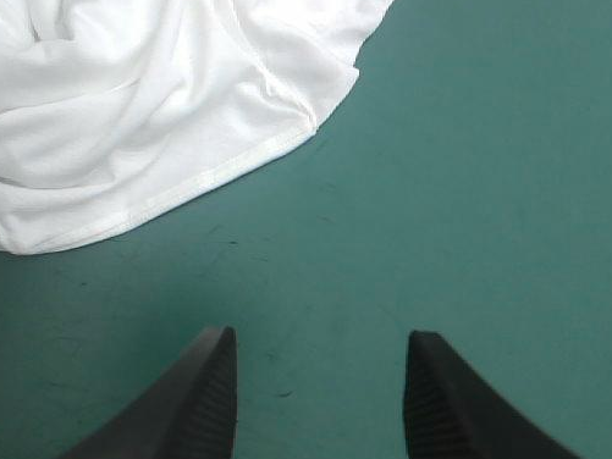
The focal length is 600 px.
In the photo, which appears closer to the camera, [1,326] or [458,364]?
[458,364]

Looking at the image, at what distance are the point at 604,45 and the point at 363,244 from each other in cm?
23.3

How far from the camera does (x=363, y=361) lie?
36.3 cm

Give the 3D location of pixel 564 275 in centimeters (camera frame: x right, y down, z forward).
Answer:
(17.1, 3.0, 39.8)

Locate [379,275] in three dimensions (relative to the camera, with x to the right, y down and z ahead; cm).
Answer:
(4.5, 2.8, 37.1)

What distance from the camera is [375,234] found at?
1.226 ft

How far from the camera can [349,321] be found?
0.36 m

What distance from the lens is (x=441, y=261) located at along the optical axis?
1.250 ft

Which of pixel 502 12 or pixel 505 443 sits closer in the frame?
pixel 505 443

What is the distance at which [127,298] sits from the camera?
0.34m

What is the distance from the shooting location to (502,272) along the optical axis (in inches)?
15.31

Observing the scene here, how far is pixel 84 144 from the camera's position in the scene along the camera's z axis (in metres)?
0.33

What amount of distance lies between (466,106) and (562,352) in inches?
6.74

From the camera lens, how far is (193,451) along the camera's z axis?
0.288ft

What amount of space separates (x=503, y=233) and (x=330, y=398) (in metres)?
0.15

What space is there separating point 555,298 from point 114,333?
27.4 centimetres

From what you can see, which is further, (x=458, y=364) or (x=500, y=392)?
(x=500, y=392)

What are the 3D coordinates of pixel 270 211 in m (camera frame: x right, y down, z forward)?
(-0.021, -0.011, 0.361)

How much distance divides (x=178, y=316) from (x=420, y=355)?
0.836 feet

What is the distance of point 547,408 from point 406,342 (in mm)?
102

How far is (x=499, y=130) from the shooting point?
0.40 metres
